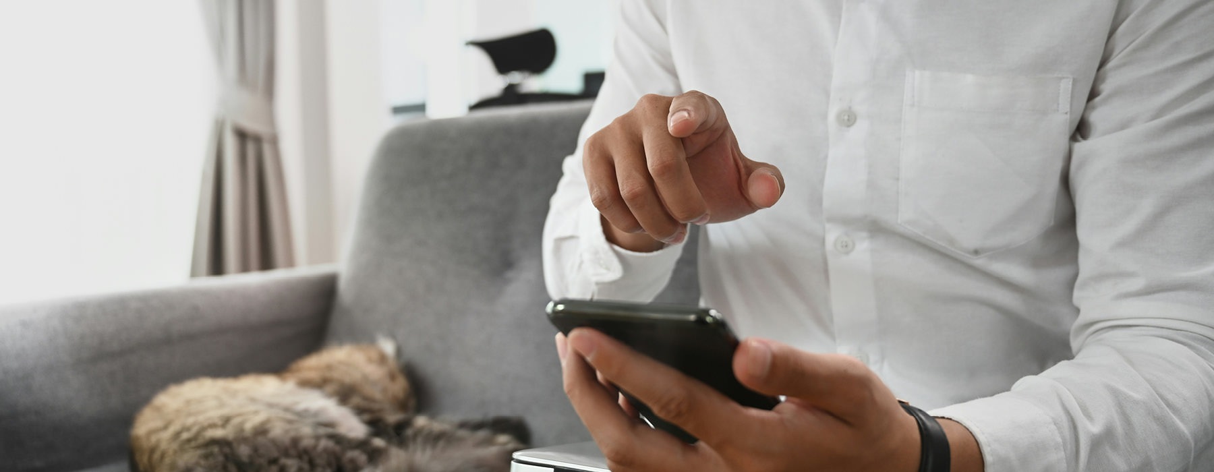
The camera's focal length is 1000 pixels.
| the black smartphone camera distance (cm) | 45.9 |
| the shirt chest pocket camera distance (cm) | 74.0 |
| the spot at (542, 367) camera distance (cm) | 108.6 |
